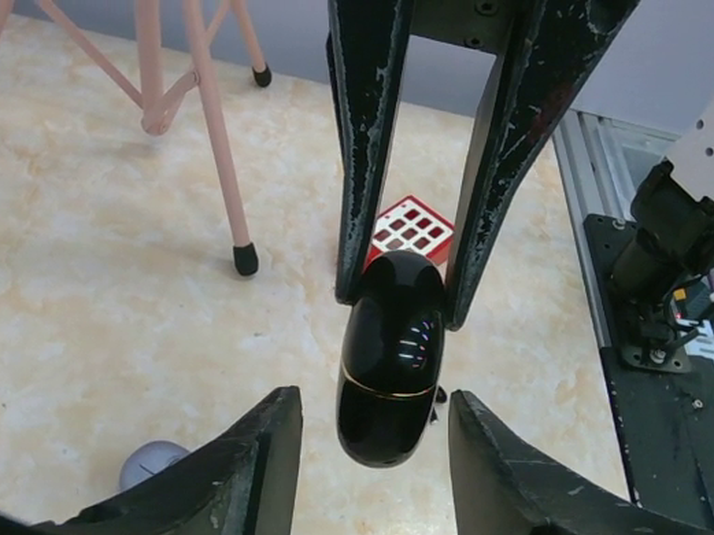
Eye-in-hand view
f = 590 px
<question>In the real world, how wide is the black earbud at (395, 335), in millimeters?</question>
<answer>21 mm</answer>
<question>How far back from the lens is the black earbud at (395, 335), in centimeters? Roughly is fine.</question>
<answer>13 cm</answer>
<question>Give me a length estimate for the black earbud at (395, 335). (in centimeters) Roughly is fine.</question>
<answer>5 cm</answer>
